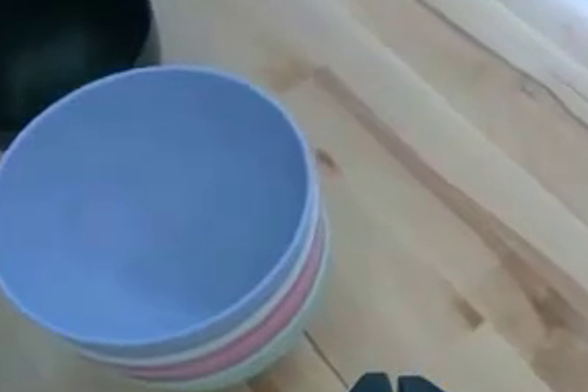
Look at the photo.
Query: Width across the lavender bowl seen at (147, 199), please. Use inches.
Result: 6.4 inches
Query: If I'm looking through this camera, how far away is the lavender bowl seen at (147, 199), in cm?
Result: 36.9 centimeters
